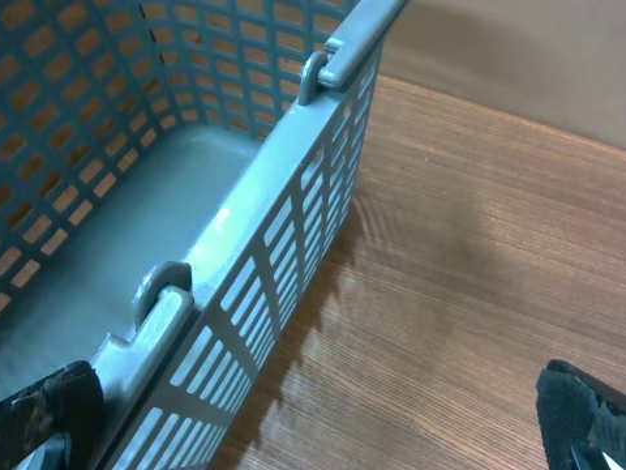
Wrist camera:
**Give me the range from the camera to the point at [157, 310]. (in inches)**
4.3 inches

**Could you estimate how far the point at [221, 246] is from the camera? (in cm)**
12.7 centimeters

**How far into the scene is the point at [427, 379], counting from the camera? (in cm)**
36.6 centimeters

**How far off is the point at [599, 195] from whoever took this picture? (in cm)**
44.3 centimeters

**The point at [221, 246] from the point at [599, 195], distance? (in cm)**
46.2 centimeters

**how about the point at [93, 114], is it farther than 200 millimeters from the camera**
Yes

